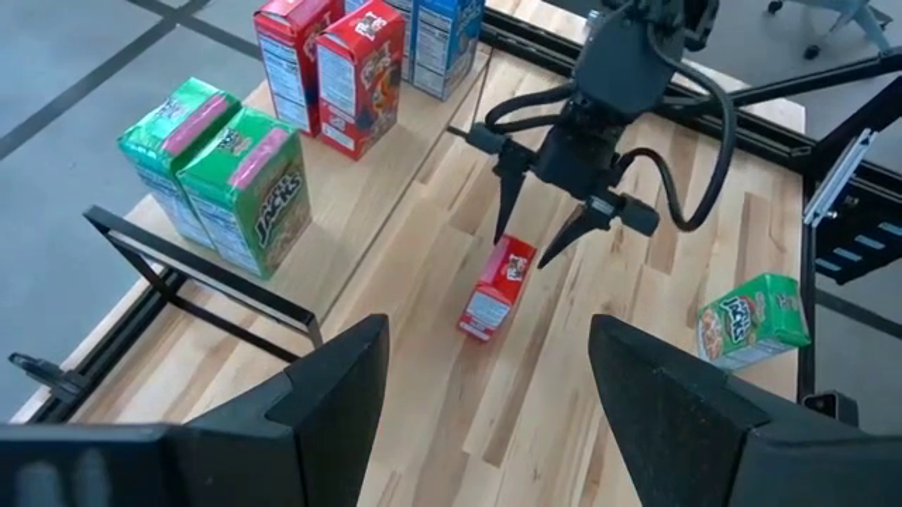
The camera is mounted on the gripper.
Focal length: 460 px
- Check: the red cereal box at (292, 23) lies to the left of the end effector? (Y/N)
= Y
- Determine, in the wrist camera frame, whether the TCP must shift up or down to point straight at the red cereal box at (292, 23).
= up
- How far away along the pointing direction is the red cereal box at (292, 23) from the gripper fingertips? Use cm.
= 30.2
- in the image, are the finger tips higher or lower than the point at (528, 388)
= higher
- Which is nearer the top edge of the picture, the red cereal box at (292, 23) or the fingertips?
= the red cereal box at (292, 23)
